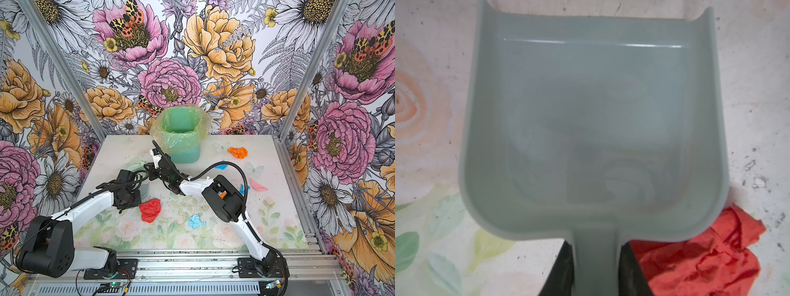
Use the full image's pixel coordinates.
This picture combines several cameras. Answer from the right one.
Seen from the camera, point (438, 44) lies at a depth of 4 inches.
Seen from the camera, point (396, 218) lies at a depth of 5 inches.
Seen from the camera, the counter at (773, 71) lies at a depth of 5 inches.
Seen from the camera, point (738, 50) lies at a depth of 4 inches.
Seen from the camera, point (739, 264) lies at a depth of 5 inches.
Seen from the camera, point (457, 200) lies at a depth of 5 inches.
